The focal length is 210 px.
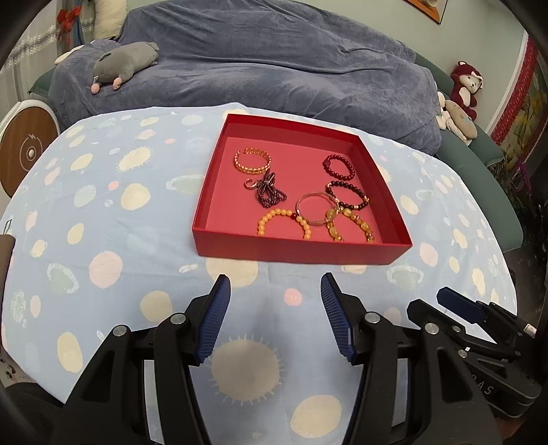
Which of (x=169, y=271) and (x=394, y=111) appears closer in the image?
(x=169, y=271)

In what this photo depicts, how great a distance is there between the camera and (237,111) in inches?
16.64

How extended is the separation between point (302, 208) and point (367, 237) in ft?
0.320

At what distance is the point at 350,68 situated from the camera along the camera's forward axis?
0.973m

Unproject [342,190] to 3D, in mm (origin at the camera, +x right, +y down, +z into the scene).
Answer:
(107, -50, 317)

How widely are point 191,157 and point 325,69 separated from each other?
1121mm

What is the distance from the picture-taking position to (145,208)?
0.233 meters

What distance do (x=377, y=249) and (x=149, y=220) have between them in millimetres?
266

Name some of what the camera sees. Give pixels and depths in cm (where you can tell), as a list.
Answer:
- blue cloth-covered counter (102, 212): 21.5 cm
- small ring (250, 185)
- yellow stone bracelet (349, 225)

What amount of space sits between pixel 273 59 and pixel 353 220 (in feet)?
3.684

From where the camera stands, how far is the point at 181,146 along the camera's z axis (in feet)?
1.046

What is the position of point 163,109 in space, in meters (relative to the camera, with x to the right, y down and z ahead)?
(-0.266, -0.269, 0.400)

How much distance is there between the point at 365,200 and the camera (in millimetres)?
307

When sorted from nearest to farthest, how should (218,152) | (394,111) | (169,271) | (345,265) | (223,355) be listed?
1. (223,355)
2. (169,271)
3. (345,265)
4. (218,152)
5. (394,111)

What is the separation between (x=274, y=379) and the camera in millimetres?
152

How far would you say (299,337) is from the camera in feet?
0.592

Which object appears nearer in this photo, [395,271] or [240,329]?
[240,329]

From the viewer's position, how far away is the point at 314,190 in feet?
1.001
